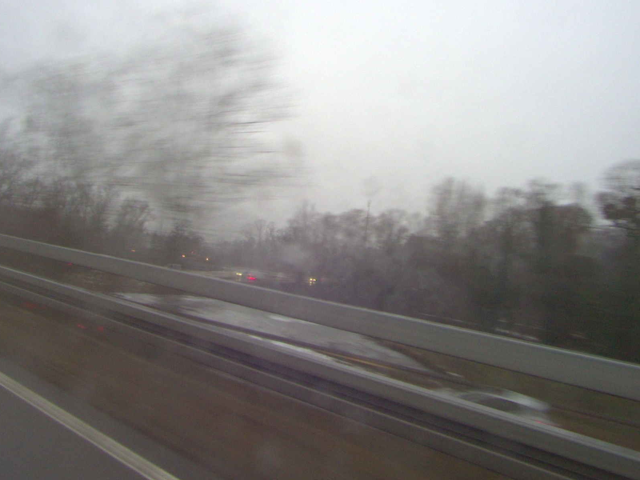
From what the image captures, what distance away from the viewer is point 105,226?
13375 millimetres

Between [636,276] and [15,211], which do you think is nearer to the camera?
[15,211]

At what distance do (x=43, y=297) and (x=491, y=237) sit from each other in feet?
174

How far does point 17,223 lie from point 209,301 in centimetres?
1544

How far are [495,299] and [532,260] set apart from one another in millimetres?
11175

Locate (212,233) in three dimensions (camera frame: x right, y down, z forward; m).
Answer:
(-2.95, -0.16, 10.67)

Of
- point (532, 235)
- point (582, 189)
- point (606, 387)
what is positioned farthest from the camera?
point (532, 235)

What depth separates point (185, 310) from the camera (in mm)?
9761

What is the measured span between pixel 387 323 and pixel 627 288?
103 ft

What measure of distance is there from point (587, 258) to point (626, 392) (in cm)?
1240

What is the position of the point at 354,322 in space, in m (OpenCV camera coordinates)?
(5.71, 13.44, 66.80)

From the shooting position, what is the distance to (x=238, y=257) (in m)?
10.8

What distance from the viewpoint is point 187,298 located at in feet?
13.1

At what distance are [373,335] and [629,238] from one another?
1185 inches

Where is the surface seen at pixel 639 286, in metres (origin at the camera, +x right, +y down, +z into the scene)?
(28.78, 4.09, 36.85)

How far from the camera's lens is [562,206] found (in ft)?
136

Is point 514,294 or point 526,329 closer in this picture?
point 526,329

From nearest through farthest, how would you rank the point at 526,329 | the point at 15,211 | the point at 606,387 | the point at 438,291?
the point at 15,211, the point at 606,387, the point at 526,329, the point at 438,291

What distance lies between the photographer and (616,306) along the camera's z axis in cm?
3430

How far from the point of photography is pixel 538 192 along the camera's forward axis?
42204mm

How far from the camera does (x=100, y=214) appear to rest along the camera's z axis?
1215 centimetres

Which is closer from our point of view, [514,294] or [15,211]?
[15,211]

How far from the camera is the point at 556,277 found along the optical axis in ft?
141
